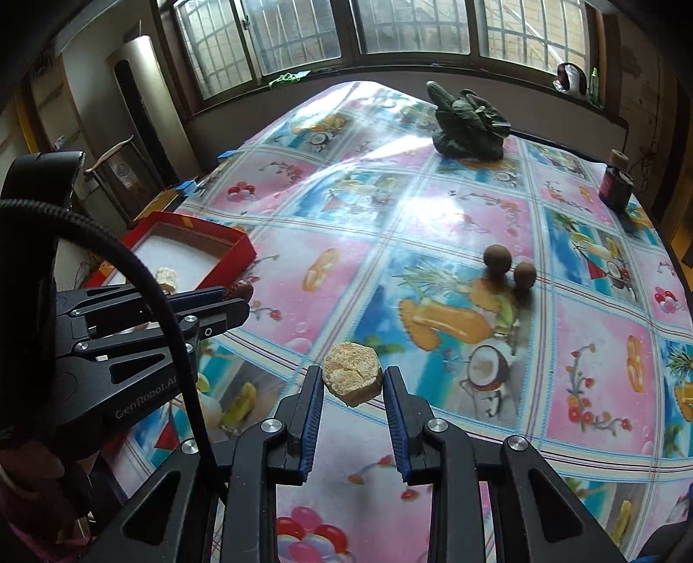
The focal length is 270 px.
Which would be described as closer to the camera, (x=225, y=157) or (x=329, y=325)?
(x=329, y=325)

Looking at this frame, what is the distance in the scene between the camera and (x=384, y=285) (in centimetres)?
21.3

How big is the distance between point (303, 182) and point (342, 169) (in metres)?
0.059

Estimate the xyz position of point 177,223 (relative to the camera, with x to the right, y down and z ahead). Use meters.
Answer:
(-0.247, -0.122, 0.314)

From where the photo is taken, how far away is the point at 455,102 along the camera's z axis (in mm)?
314

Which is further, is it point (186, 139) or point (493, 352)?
point (186, 139)

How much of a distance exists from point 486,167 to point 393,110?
0.771 feet

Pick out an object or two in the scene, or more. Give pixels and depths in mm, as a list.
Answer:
- tray (241, 249): 240 mm

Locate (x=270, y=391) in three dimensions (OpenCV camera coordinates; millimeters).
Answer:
(-54, 58, 173)

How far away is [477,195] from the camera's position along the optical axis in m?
0.272

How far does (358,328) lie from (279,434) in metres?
0.124

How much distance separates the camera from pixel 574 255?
0.646 ft

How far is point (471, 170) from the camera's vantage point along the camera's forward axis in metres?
0.312

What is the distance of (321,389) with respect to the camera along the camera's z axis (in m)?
0.110

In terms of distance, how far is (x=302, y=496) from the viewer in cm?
12.9

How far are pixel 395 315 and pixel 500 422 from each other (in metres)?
0.107

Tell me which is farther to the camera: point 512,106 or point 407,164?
point 512,106

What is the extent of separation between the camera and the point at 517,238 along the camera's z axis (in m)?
0.220
